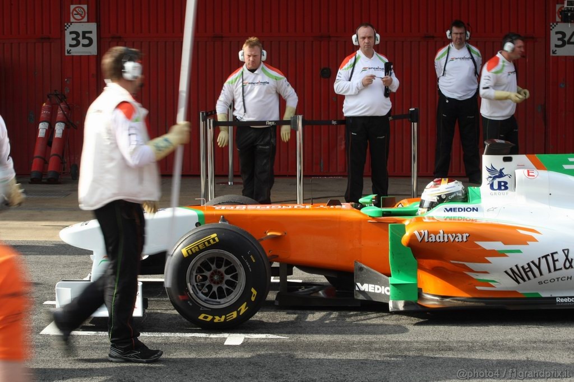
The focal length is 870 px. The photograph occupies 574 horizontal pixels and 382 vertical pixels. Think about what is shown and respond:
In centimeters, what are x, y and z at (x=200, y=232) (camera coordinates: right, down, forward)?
(-56, 27, 568)

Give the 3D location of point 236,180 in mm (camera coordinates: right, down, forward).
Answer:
(-801, -173, 13711)

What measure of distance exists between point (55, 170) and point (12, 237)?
4.15m

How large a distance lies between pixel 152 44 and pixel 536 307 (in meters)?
9.57

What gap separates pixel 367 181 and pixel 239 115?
15.6 feet

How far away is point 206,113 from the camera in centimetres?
963

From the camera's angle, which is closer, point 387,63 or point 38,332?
point 38,332

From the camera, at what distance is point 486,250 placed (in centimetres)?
570

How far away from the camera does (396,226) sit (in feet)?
19.0

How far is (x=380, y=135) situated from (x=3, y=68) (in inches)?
295

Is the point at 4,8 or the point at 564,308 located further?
the point at 4,8

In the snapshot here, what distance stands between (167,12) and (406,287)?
9.21 m

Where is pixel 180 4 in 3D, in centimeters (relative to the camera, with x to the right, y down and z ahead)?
(-169, -298, 1383)

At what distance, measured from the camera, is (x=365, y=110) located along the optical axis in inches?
369

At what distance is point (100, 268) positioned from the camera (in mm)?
5859

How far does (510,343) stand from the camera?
17.6 ft

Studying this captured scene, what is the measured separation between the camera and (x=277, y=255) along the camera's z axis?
242 inches

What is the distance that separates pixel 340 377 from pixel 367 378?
0.48 ft

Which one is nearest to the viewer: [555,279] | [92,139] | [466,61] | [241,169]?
[92,139]

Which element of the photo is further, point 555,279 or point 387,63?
point 387,63

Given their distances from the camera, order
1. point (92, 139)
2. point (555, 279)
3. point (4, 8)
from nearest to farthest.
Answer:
1. point (92, 139)
2. point (555, 279)
3. point (4, 8)

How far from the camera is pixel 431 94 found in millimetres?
13812

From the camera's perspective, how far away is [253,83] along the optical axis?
8.99 metres
